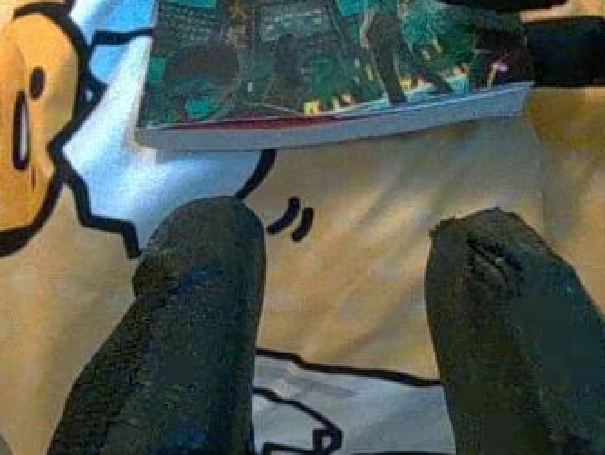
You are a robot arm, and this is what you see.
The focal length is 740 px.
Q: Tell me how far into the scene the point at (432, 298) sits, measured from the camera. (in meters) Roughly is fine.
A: 0.10 m
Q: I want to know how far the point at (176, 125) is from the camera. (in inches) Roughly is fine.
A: 10 in
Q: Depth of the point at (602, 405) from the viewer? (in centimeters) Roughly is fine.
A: 6 cm
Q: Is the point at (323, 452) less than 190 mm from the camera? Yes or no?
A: no
